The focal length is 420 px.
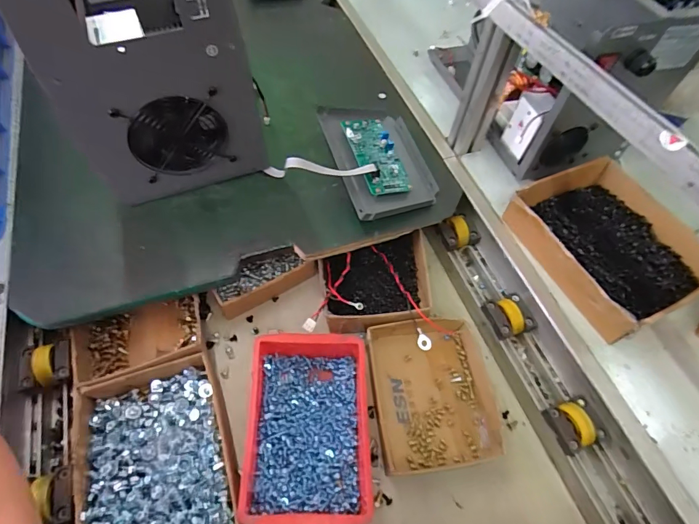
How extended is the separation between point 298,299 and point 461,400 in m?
0.254

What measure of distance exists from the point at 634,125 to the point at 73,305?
59.2 cm

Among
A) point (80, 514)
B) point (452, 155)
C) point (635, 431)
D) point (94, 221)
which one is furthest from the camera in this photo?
point (452, 155)

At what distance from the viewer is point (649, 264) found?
0.543m

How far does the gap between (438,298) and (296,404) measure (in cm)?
25.6

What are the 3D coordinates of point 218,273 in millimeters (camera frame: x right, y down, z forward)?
(-163, 15, 519)

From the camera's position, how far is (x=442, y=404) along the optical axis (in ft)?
1.724

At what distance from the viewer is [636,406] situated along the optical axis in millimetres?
465

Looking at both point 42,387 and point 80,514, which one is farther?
point 42,387

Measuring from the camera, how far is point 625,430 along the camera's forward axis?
46.0cm

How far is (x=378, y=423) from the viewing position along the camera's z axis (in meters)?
0.517

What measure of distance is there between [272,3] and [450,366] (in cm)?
76.2

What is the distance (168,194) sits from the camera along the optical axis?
567 mm

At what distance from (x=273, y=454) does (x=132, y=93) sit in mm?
424

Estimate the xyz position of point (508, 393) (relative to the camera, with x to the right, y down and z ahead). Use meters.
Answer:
(0.207, 0.172, 0.544)

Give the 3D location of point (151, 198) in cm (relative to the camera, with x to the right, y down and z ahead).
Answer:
(-26.8, -8.6, 56.6)

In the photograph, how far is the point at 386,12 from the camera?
102.4cm

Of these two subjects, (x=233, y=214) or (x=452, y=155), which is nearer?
(x=233, y=214)

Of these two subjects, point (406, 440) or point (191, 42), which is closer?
point (191, 42)

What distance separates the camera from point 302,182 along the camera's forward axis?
599 mm

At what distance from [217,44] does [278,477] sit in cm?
46.5

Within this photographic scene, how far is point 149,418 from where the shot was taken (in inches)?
18.94

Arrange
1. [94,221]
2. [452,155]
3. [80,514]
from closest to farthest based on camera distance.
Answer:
[80,514]
[94,221]
[452,155]
